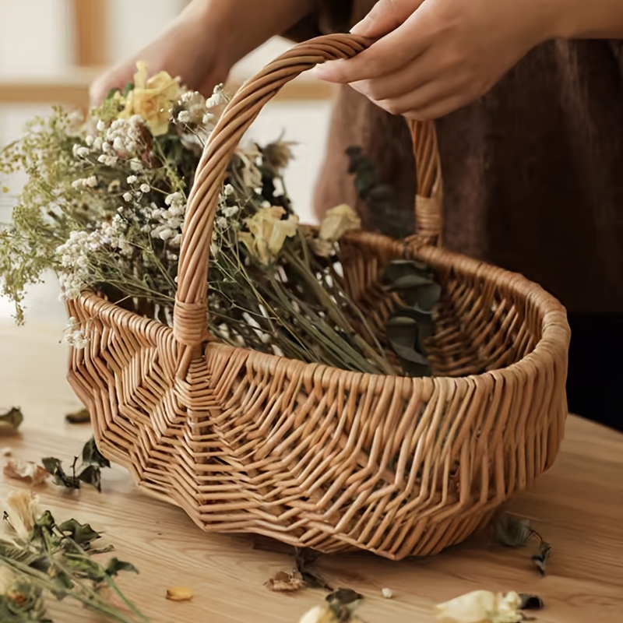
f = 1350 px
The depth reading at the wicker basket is 36.9in.
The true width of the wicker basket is 14.2in.
